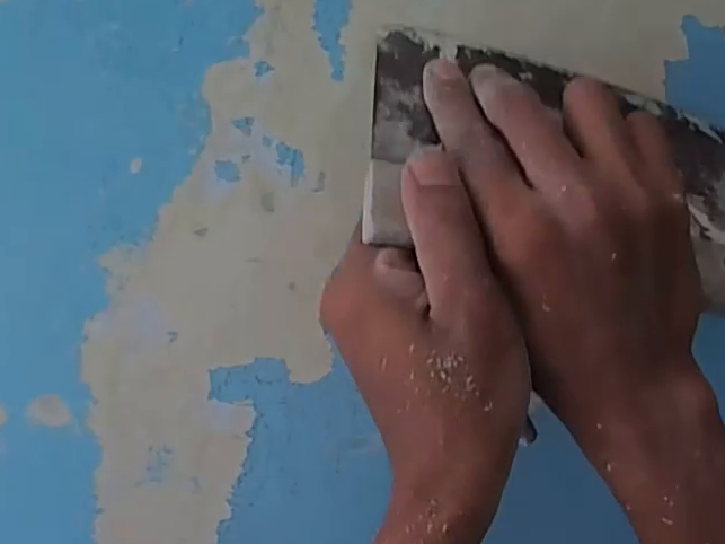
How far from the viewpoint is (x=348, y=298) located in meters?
0.242

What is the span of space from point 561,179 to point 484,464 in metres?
0.101

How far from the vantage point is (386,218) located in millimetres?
248

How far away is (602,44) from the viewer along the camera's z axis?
1.047 ft

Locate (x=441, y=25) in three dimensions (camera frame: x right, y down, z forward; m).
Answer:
(0.038, -0.113, 0.303)

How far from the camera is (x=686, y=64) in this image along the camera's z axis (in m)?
0.331

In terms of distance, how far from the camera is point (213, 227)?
1.006 ft

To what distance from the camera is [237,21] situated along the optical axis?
0.935 ft

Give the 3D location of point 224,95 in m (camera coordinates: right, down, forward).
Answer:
(-0.058, -0.078, 0.293)

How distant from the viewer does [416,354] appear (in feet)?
0.755

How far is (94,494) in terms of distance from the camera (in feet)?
1.070

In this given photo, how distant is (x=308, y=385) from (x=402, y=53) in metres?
0.164

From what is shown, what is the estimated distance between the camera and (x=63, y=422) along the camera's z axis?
1.024ft

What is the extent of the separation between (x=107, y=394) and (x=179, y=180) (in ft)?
0.358

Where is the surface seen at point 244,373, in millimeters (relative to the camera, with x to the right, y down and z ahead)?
(-57, 48, 328)
